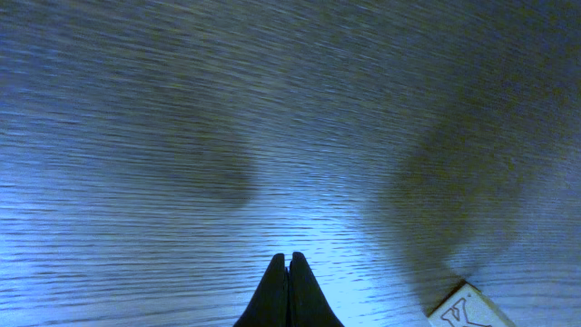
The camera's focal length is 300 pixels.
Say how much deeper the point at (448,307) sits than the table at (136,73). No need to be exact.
about 0.08 m
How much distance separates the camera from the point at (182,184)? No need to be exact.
about 0.10 m
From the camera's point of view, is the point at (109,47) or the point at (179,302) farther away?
the point at (179,302)
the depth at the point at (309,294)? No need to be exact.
about 0.07 m
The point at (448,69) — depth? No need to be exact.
about 0.11 m
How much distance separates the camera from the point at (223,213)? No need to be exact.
about 0.11 m
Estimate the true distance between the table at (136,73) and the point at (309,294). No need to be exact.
about 0.08 m
